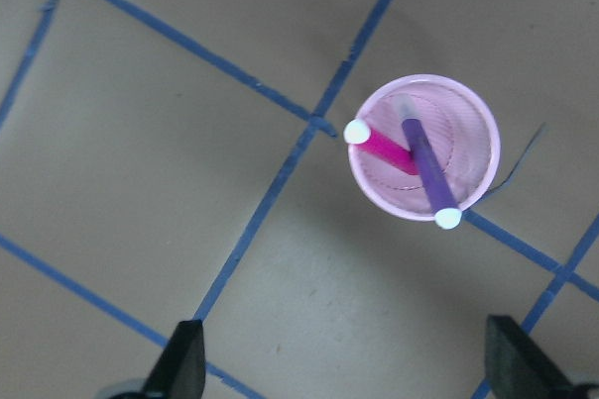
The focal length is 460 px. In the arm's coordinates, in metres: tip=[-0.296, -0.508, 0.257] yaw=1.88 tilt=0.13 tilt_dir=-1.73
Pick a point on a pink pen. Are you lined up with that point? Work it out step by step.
Pink pen: at (359, 134)
Going straight down, the gripper lands at: (353, 212)
Offset right in the picture ~ 0.005 m
Offset up in the picture ~ 0.070 m
Picture right, in the arm's axes = (cos(yaw), sin(yaw)) = (cos(1.88), sin(1.88)) = (-0.304, 0.953)
Picture up, in the arm's axes = (-sin(yaw), cos(yaw)) = (-0.953, -0.304)
Move = offset right * picture right + offset up * picture up = 0.005 * (-0.304, 0.953) + 0.070 * (-0.953, -0.304) = (-0.068, -0.017) m
New position = tip + move = (-0.296, -0.508) + (-0.068, -0.017) = (-0.364, -0.525) m
Distance to move = sqrt((-0.068)**2 + (-0.017)**2) = 0.070 m
Lined up (within 0.02 m)? 0.070 >= 0.02, so no
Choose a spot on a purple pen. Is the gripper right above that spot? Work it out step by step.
Purple pen: at (447, 215)
Going straight down, the gripper lands at: (353, 212)
Offset right in the picture ~ 0.063 m
Offset up in the picture ~ 0.016 m
Picture right, in the arm's axes = (cos(yaw), sin(yaw)) = (cos(1.88), sin(1.88)) = (-0.304, 0.953)
Picture up, in the arm's axes = (-sin(yaw), cos(yaw)) = (-0.953, -0.304)
Move = offset right * picture right + offset up * picture up = 0.063 * (-0.304, 0.953) + 0.016 * (-0.953, -0.304) = (-0.034, 0.055) m
New position = tip + move = (-0.296, -0.508) + (-0.034, 0.055) = (-0.330, -0.453) m
Distance to move = sqrt((-0.034)**2 + 0.055**2) = 0.065 m
Lined up (within 0.02 m)? 0.065 >= 0.02, so no
